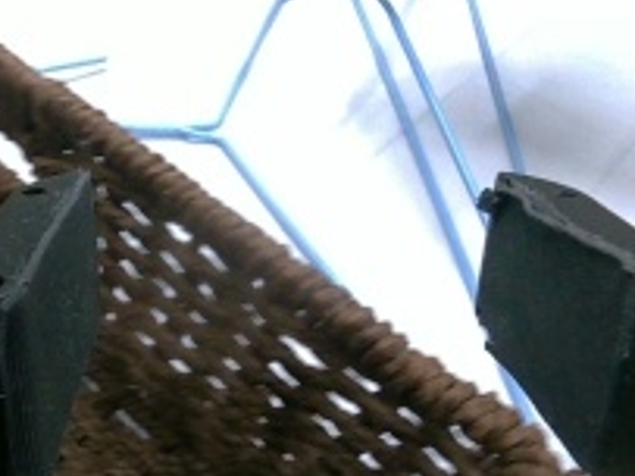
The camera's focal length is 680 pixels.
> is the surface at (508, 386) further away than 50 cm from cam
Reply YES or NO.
NO
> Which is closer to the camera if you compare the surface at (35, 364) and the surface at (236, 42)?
surface at (35, 364)
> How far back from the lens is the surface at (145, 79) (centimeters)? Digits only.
35.4
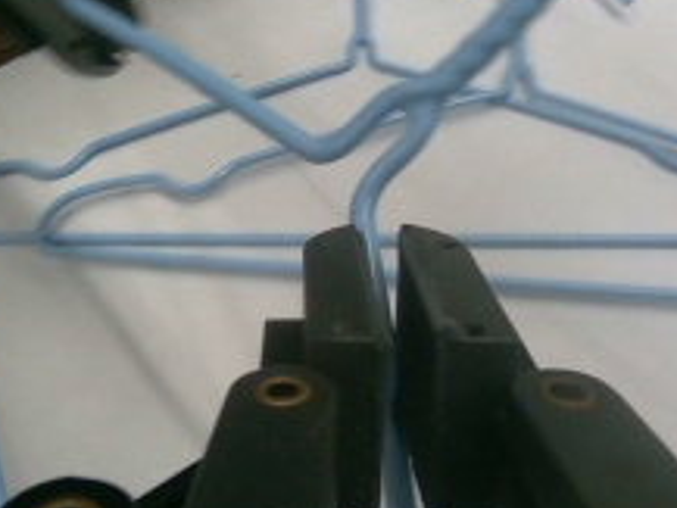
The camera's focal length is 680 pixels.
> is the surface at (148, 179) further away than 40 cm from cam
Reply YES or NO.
NO
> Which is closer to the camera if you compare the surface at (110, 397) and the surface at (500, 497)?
surface at (500, 497)
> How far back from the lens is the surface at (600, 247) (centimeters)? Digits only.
26.9
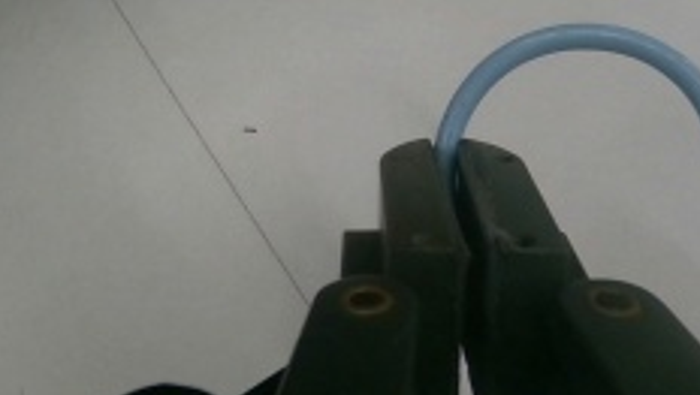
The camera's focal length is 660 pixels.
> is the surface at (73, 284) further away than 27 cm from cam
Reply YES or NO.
NO
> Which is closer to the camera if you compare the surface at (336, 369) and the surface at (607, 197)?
surface at (336, 369)
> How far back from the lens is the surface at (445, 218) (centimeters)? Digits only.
8.3
